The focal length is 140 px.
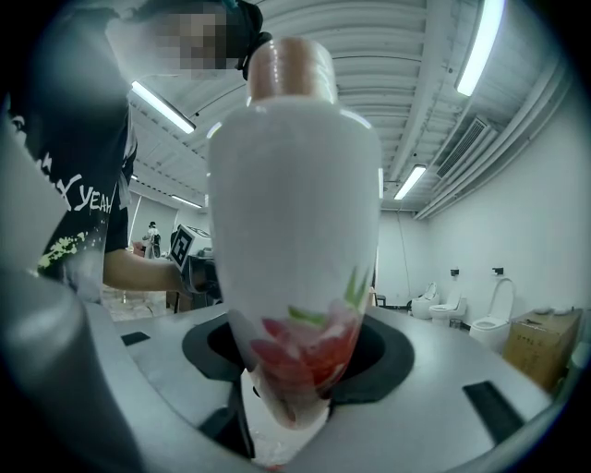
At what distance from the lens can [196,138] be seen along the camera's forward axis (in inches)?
73.44

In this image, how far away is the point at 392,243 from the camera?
3.638 meters

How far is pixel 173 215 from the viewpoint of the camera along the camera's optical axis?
5.076 meters

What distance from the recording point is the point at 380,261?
12.036 ft

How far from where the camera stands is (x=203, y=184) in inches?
150.51

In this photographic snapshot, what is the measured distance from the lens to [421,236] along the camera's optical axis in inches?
131.70

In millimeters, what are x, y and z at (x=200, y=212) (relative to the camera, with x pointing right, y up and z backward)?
(-4702, 1180, -5984)

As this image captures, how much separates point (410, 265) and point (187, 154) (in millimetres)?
6277

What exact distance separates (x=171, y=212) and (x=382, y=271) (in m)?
8.525

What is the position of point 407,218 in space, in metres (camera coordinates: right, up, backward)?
(3.399, 0.542, -3.603)

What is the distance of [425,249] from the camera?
3225 millimetres

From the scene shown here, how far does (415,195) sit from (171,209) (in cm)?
906.7

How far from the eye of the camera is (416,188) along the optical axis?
2.697 metres

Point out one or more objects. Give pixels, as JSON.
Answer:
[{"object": "bottle", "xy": [293, 258]}]

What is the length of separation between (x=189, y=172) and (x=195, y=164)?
0.567 metres
